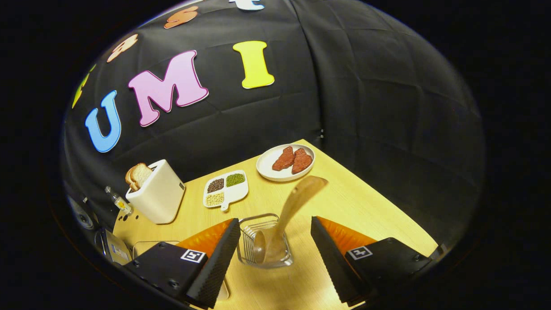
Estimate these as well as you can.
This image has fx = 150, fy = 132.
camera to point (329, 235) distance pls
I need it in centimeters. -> 9.5 cm.
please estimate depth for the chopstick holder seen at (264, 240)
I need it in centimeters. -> 17.3 cm.
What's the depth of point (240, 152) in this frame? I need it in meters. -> 0.702 m.
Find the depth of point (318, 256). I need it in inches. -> 7.7 in.
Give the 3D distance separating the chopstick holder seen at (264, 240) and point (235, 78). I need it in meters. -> 0.667 m.
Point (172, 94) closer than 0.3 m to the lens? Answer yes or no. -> No.
